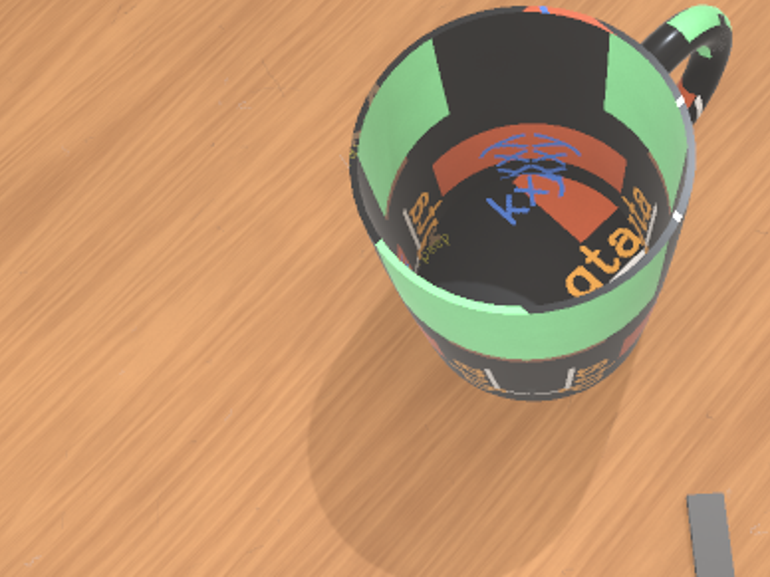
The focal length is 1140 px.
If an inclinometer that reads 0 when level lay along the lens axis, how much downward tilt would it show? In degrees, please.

68

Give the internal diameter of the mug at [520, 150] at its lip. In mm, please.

72

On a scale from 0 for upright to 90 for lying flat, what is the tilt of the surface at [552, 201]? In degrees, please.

90

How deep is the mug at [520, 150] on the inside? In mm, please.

78

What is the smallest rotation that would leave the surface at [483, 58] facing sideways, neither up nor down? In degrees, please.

1

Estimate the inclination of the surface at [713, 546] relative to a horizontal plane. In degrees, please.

0

